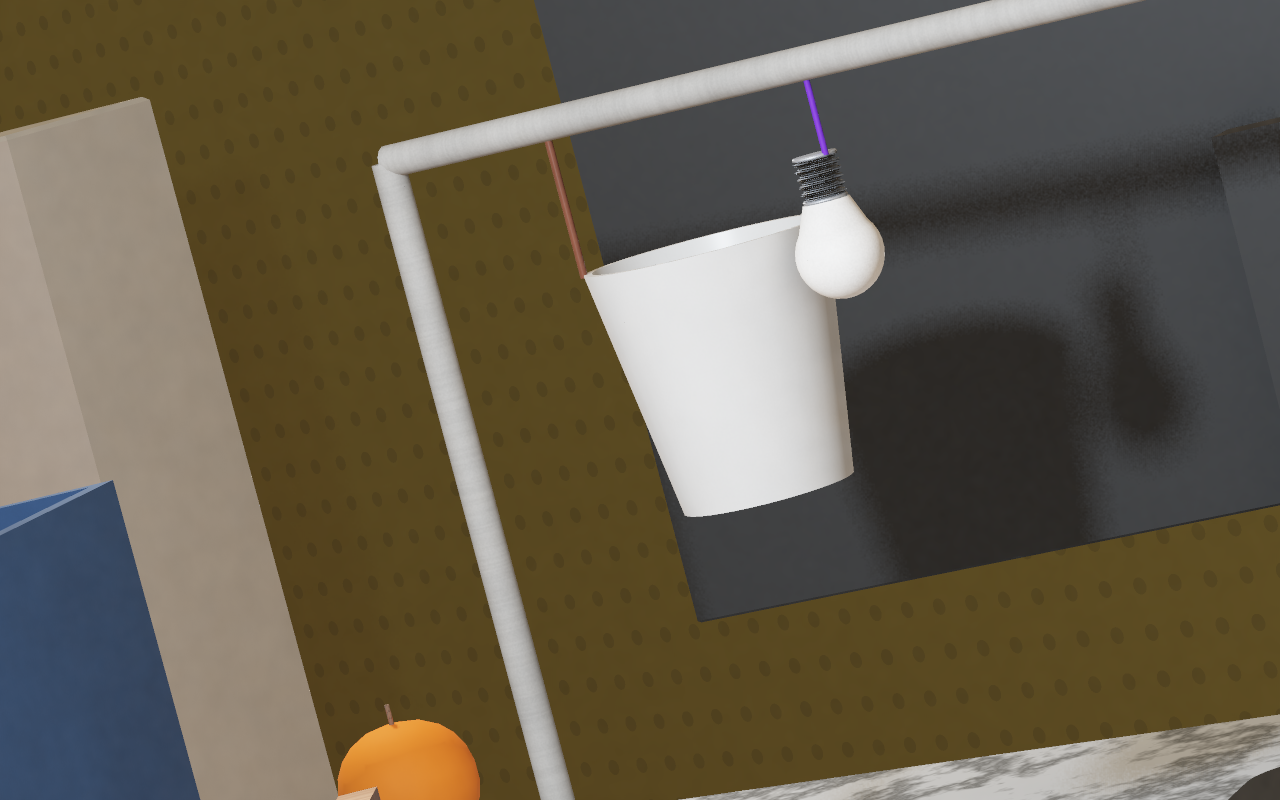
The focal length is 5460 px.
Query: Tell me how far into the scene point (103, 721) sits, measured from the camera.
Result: The depth is 8.3 feet.
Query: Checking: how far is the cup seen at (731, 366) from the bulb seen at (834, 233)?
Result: My estimate is 0.2 feet.
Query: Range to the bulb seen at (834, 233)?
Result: That's 6.3 feet.
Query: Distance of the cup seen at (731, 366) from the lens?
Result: Approximately 6.3 feet.
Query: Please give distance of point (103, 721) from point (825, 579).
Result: Looks like 1.5 feet.
